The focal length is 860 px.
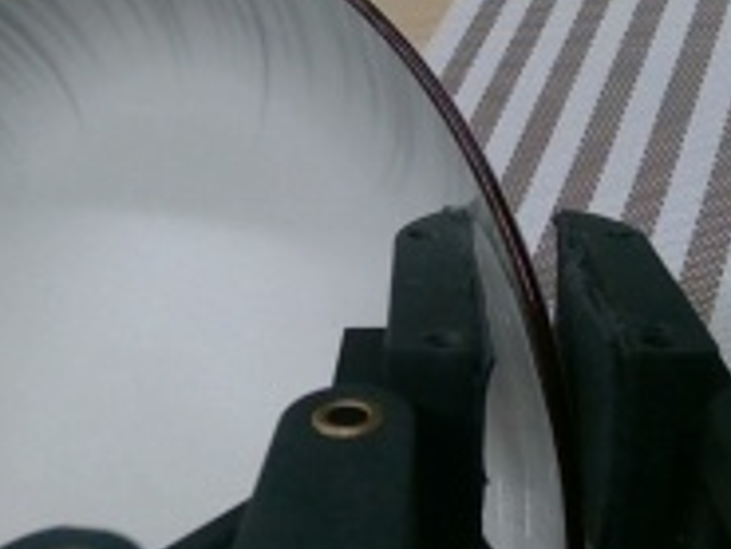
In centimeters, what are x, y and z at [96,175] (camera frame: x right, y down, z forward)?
(-5.1, -1.9, 16.8)

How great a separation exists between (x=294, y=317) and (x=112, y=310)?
0.04 meters

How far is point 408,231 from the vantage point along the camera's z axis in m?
0.10

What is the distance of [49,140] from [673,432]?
0.14 meters

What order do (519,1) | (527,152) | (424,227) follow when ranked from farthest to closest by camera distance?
1. (519,1)
2. (527,152)
3. (424,227)

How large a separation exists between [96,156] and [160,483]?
0.207 feet

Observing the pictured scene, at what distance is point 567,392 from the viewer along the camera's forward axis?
8.8 cm

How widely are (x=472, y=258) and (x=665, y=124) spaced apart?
204mm

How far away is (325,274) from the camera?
14.2 centimetres

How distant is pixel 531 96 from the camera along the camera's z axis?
304 mm

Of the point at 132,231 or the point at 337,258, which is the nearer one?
the point at 337,258

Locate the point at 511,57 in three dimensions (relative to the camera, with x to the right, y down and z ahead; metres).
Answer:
(0.056, -0.083, 0.321)

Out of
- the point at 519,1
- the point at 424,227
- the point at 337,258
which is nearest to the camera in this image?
the point at 424,227

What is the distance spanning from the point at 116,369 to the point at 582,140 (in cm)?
17.5

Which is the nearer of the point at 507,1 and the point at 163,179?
the point at 163,179

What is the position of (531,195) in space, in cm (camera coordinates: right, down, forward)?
(5.5, -2.6, 27.6)

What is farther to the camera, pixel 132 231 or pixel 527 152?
pixel 527 152

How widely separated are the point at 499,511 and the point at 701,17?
0.25 m

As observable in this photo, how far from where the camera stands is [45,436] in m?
0.18

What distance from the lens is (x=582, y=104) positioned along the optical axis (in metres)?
0.29

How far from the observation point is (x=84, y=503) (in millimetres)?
172

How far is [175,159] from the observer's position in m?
0.16

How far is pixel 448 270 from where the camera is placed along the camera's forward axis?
8.9cm
